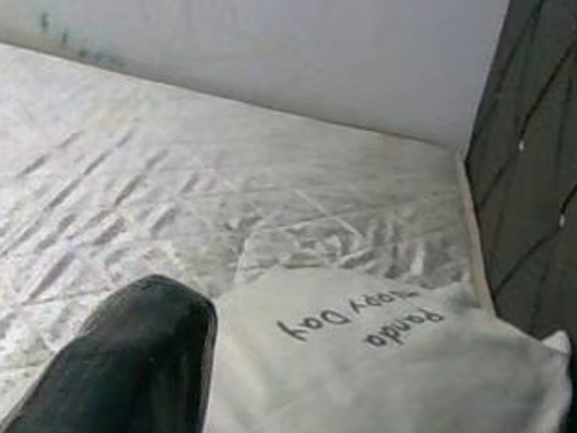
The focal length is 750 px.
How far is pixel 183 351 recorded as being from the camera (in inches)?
3.39

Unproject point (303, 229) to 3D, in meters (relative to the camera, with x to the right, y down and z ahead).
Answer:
(0.022, 0.019, 1.046)

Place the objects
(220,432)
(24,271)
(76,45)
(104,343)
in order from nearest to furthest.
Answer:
(104,343)
(220,432)
(24,271)
(76,45)

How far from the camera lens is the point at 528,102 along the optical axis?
1.008 metres

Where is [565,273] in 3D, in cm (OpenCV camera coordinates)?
(26.0, 5.4, 68.6)

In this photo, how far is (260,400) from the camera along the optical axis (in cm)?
44.4

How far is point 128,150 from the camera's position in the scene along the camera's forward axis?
118.1 cm

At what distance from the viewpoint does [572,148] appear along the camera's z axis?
0.761 metres

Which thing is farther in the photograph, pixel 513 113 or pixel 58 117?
pixel 58 117

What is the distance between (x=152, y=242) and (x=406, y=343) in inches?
19.31

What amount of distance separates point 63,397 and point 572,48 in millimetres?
882

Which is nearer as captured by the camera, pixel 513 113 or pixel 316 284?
pixel 316 284

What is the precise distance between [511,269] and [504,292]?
32 mm

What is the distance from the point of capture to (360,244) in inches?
40.77

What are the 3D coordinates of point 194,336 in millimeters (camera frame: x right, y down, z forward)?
(-11, 15, 92)

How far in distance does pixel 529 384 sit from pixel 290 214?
574 millimetres

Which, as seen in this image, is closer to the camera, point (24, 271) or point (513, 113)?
point (24, 271)

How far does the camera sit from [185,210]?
3.397ft

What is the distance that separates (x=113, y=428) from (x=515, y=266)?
33.72 inches

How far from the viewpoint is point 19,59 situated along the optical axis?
1.472m

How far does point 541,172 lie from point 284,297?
41.8 centimetres

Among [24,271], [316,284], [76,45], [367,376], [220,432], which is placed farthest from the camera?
[76,45]

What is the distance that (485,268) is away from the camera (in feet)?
3.344
